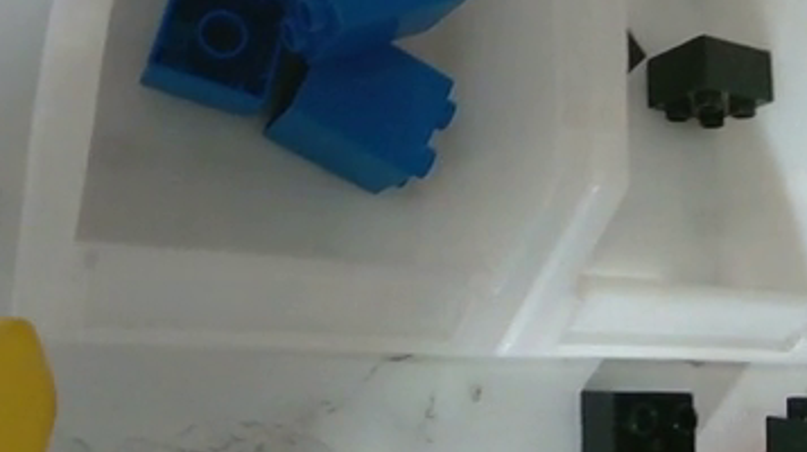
Question: On the horizontal interval spanning the centers of the blue lego located at column 360, row 116 and the blue brick located at column 213, row 55, which end, right or left, is the blue brick located at column 213, row 55 at?
Answer: left

Question: Would shifting the blue lego located at column 360, row 116 to the left, in the camera's view, reduce its clearance from the blue brick located at column 213, row 55?
Answer: yes

